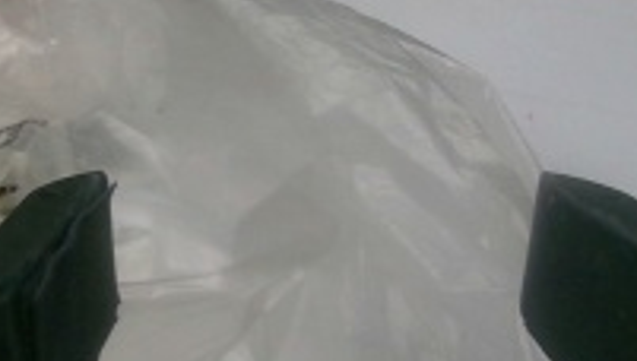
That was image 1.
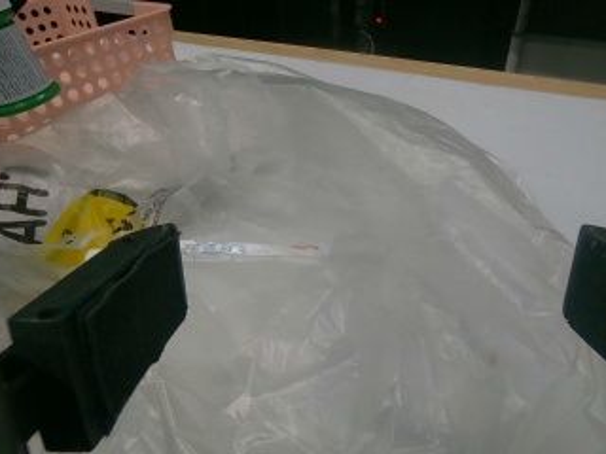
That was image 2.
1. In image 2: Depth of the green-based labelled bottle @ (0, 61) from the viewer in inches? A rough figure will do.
~8 in
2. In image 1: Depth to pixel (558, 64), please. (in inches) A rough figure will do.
~14 in
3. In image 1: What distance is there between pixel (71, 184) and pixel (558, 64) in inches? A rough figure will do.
~13 in
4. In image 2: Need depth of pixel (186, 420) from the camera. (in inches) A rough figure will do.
~7 in
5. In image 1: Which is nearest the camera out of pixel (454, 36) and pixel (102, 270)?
pixel (102, 270)
